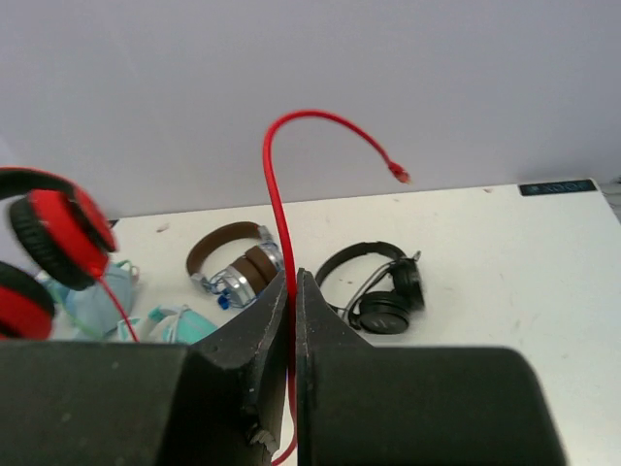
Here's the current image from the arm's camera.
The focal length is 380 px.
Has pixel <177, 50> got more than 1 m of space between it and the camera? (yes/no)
No
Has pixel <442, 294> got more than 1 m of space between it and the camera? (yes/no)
No
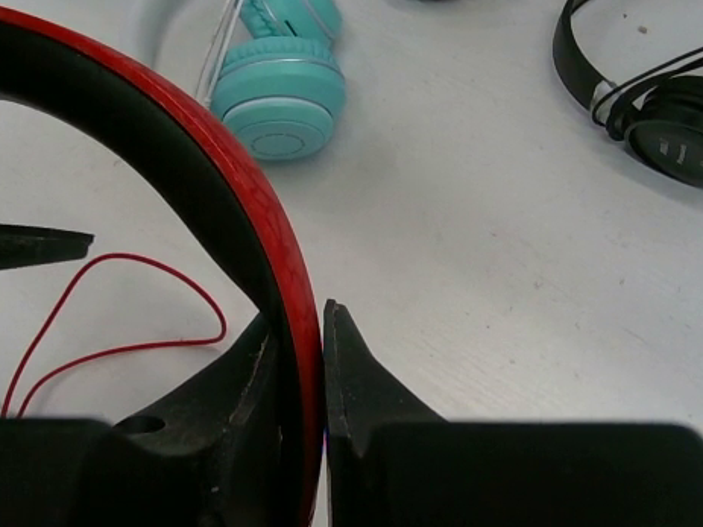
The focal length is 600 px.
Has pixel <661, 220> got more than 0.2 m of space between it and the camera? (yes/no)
Yes
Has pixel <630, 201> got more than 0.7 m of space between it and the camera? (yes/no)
No
